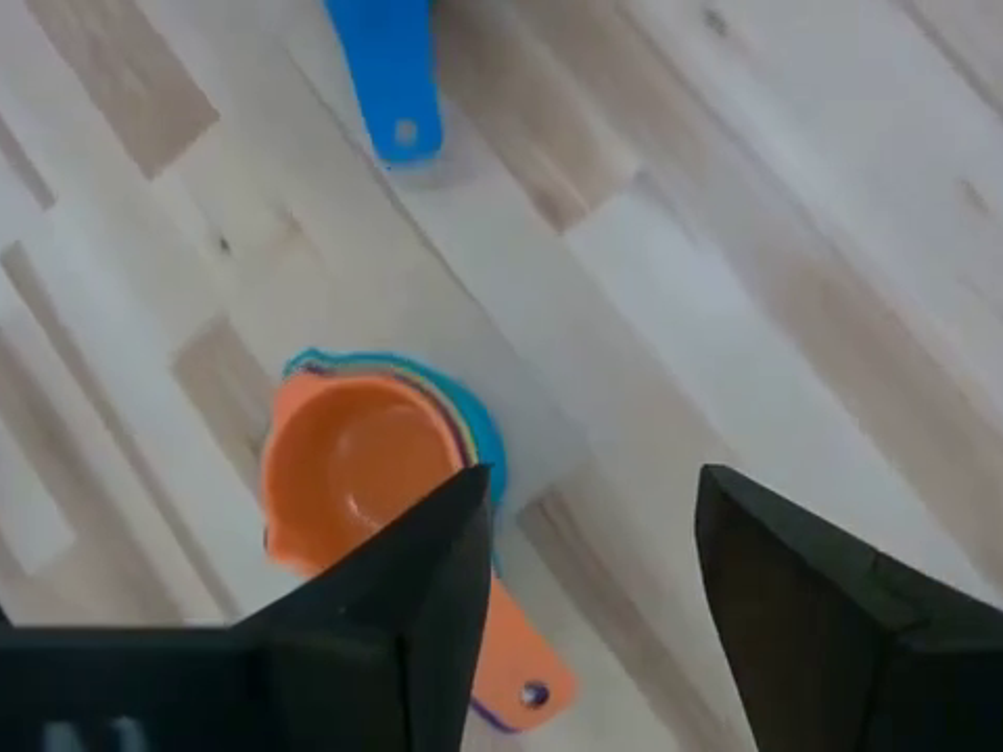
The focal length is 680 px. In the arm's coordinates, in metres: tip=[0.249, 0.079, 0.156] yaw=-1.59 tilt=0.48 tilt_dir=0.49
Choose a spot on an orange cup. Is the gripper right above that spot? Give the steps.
Orange cup: at (364, 450)
Where the gripper would land: (662, 450)
Gap right in the picture ≈ -0.115 m
Gap up in the picture ≈ 0.000 m
Picture right, in the arm's axes = (cos(yaw), sin(yaw)) = (cos(-1.59), sin(-1.59)) = (-0.019, -1.000)
Picture up, in the arm's axes = (-sin(yaw), cos(yaw)) = (1.000, -0.019)
Move = gap right · picture right + gap up · picture up = -0.115 · (-0.019, -1.000) + 0.000 · (1.000, -0.019) = (0.002, 0.115) m
New position = tip + move = (0.249, 0.079) + (0.002, 0.115) = (0.251, 0.194) m
Distance to move = √(0.002² + 0.115²) = 0.115 m
Lined up (within 0.02 m)? 0.115 ≥ 0.02, so no
